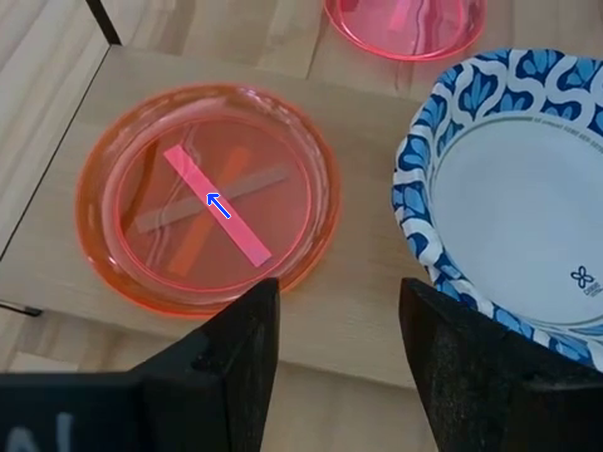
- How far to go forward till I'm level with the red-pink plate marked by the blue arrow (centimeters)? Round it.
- 15 cm
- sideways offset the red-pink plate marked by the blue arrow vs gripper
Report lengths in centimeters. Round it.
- left by 7 cm
